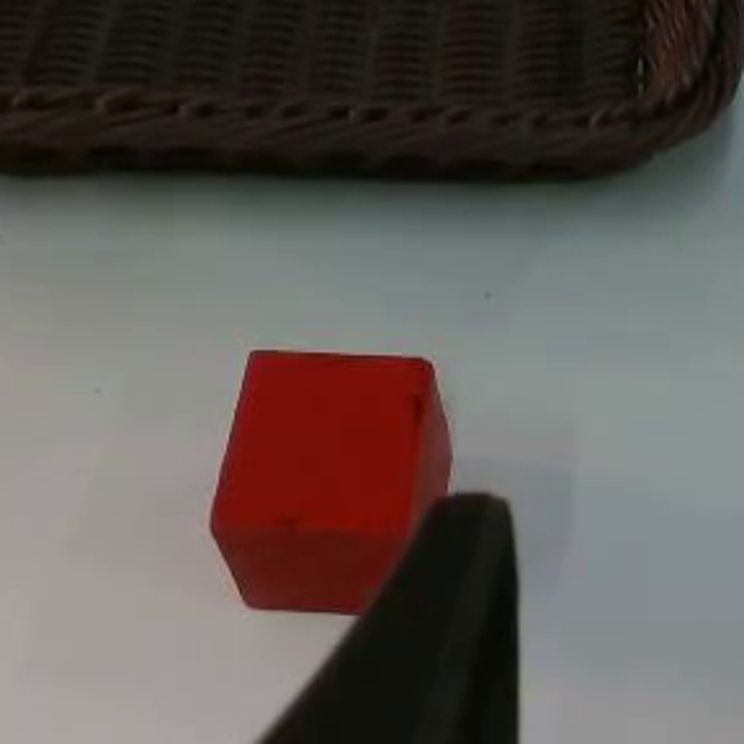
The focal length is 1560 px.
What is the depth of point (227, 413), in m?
0.450
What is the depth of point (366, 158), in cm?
48.1
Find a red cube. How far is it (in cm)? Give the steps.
Position in the image: (338, 449)
Endpoints: (324, 612), (338, 357)
Span in the image = √((338 − 324)² + (612 − 357)²) = 255 px
True span ≈ 6.6 cm
Depth = focal length × true span ÷ span in the image = 1560 × 6.6 ÷ 255 = 40.4 cm
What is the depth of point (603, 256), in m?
0.480
